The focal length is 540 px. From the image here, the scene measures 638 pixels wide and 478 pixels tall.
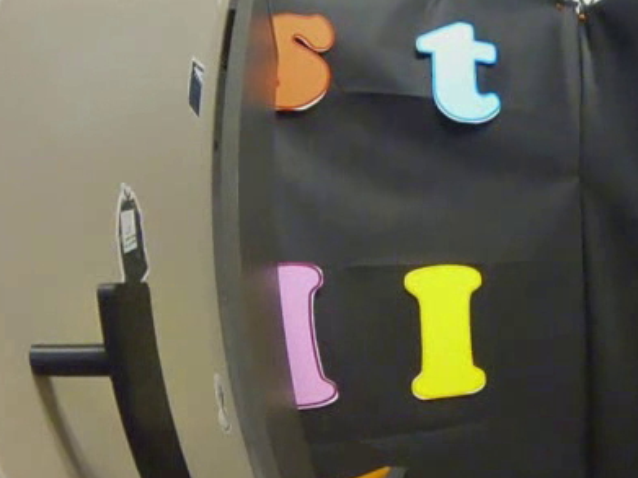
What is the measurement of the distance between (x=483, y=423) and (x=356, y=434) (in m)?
0.24

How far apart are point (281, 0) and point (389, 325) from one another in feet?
2.36

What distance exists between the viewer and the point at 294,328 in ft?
2.92

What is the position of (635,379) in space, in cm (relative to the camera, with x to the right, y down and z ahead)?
(52.7, 28.7, 75.7)

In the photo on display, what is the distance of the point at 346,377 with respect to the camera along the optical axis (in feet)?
2.94

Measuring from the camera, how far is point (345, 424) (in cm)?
88.8

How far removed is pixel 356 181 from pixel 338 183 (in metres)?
0.03

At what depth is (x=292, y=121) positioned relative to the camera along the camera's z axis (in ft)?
3.02

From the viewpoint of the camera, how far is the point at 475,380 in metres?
0.90

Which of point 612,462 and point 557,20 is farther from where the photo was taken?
point 557,20

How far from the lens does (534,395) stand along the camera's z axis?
900 mm

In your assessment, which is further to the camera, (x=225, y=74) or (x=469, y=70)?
(x=469, y=70)

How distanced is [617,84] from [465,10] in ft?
1.20

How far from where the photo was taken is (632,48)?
30.64 inches

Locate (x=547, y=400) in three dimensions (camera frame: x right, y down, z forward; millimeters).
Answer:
(418, 361, 898)

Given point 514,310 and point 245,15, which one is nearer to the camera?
point 245,15

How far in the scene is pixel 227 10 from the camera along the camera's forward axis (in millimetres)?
423

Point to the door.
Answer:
(54, 256)
